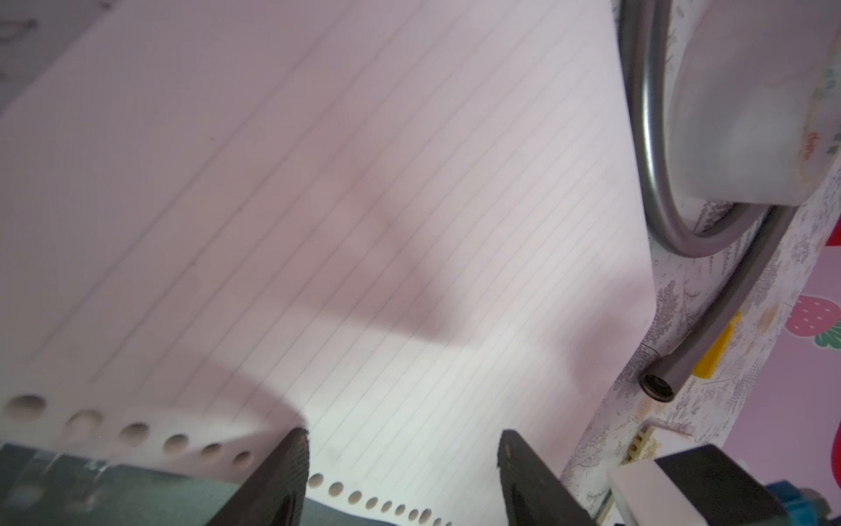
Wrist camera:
Estimate how far the grey hose near column 646, row 136 sits to the left or right of the gripper tips. Report lengths in centimetres. Return JSON. Use signs: + is right.
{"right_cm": 9.7}
the depth at the grey hose near column 646, row 136 (centimetres)? Return JSON.
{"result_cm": 12.1}
